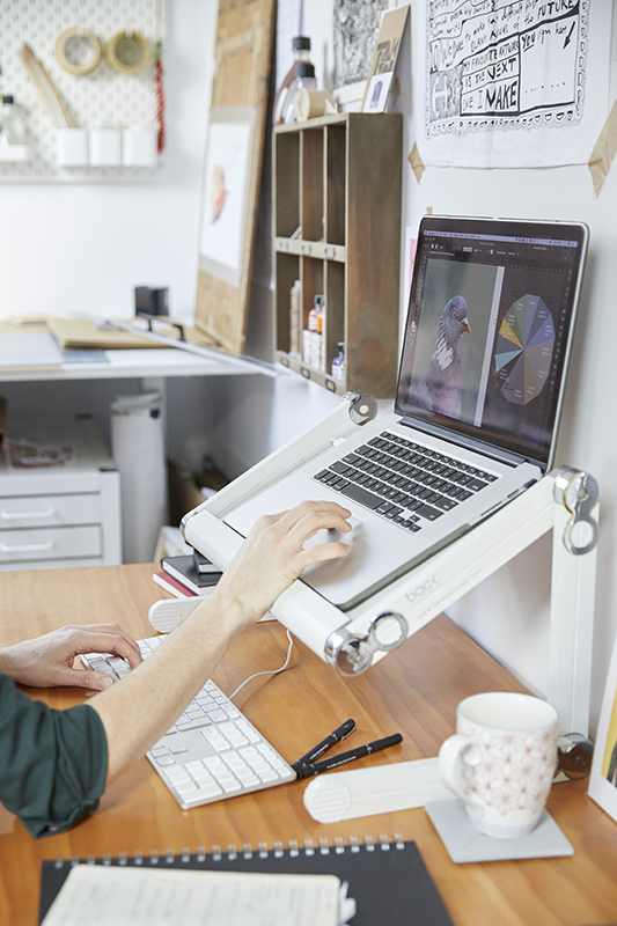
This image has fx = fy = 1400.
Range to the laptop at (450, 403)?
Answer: around 147.3 cm
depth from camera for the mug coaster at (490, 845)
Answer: around 119.9 cm
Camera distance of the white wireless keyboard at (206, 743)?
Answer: around 134.7 cm
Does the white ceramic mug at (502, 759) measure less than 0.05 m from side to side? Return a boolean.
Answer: false
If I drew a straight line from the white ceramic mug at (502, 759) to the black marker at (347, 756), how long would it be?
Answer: around 19.9 cm
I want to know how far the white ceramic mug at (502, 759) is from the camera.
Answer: around 117.4 cm
